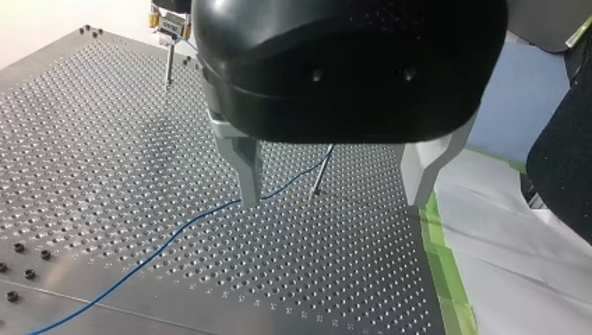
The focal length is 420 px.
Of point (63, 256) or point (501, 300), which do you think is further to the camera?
point (501, 300)

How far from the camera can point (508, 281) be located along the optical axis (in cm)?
69.9

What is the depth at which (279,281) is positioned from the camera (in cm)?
55.4

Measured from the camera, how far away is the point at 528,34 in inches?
56.10

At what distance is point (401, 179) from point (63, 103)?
25.02 inches

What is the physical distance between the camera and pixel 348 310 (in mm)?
547

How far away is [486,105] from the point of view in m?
1.27

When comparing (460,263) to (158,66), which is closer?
(460,263)

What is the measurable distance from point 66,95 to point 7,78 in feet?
0.34

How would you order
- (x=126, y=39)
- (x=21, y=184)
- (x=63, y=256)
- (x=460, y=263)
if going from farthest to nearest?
(x=126, y=39), (x=460, y=263), (x=21, y=184), (x=63, y=256)

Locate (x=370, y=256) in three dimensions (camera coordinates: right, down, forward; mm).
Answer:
(106, 115, 645)

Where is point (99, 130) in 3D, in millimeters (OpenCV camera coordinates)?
(-330, -82, 699)

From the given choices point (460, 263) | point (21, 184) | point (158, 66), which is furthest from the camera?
point (158, 66)

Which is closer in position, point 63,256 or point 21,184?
point 63,256

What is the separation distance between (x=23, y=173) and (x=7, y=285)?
7.50 inches

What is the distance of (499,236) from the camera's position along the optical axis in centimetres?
81.0

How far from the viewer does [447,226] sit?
0.77m

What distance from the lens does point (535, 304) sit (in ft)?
2.20

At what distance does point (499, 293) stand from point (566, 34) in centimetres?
105.8

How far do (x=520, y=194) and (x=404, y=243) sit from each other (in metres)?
0.48

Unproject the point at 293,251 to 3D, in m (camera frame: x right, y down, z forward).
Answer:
(-0.010, 0.102, 0.604)

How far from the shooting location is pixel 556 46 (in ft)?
4.44

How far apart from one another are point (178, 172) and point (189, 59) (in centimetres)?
45.5
